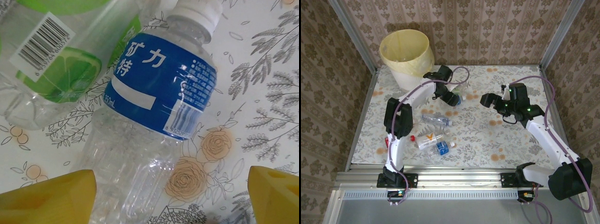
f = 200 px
Prompt: How far do I need to slide sideways to line up with the white-capped blue bottle at 160,88? Give it in meters.
Response: 0.005 left

Prompt: The lime-labelled bottle at 62,47 within 0.19 m of the fingers' ends? True or false?
Response: true

Prompt: Along the line the hand is pointing, how far ahead of the fingertips does the white-capped blue bottle at 160,88 lie? Give it in meters. Digits only.
Response: 0.029

Prompt: Which one, up or down in the camera frame, makes the tool point straight at the white-capped blue bottle at 160,88?
Response: up

